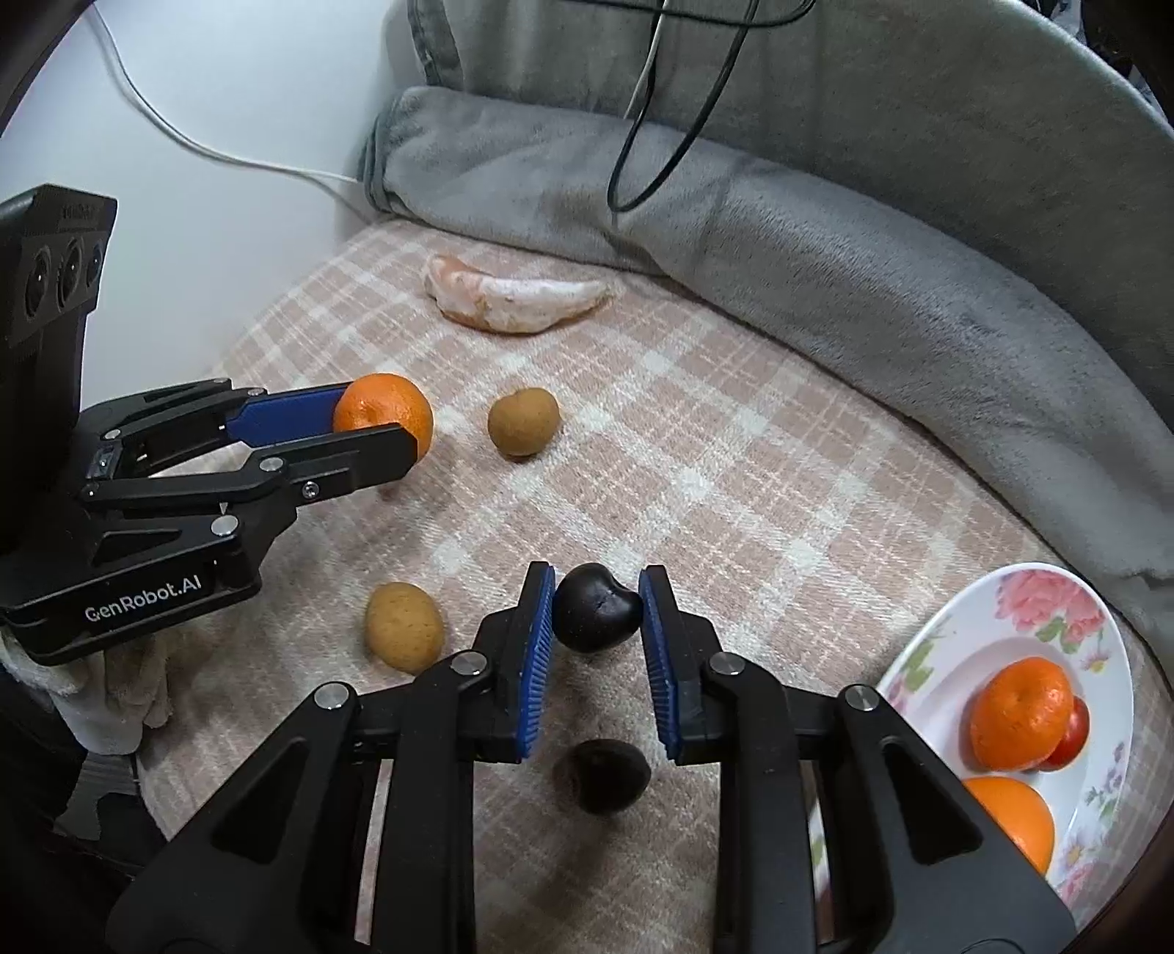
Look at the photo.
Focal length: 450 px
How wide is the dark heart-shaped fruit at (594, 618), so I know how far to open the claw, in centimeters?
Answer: 2.3cm
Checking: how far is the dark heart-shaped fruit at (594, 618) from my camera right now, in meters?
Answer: 0.110m
